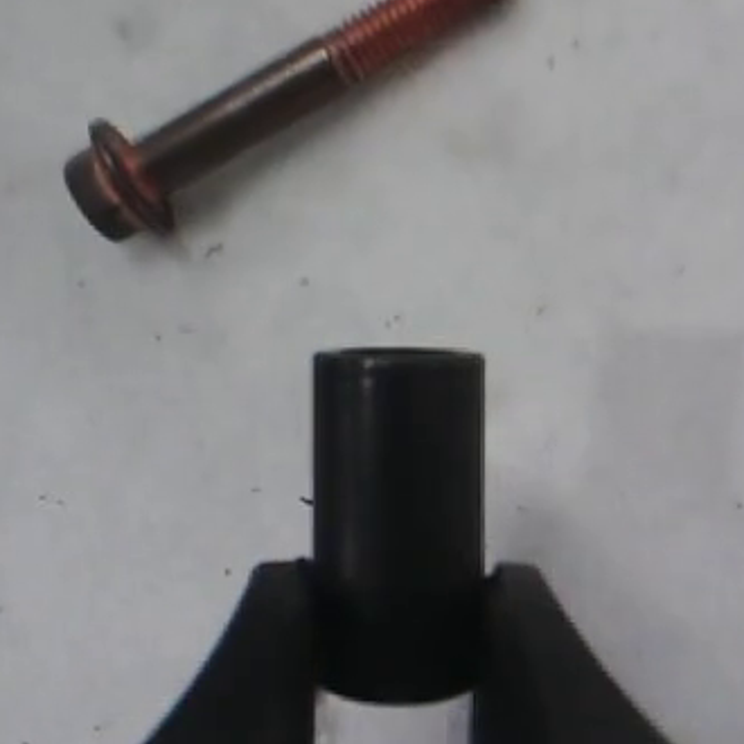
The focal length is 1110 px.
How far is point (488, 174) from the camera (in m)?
0.17
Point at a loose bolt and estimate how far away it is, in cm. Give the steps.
Pixel: (289, 91)
Edge pixels: (76, 202), (507, 1)
Size in the image = √((507 - 76)² + (202 - 1)²) = 476 px
True size ≈ 7.3 cm
Depth = focal length · true size / size in the image = 1110 · 7.3 / 476 = 17.0 cm
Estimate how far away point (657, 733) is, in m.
0.08
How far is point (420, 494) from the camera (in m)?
0.11
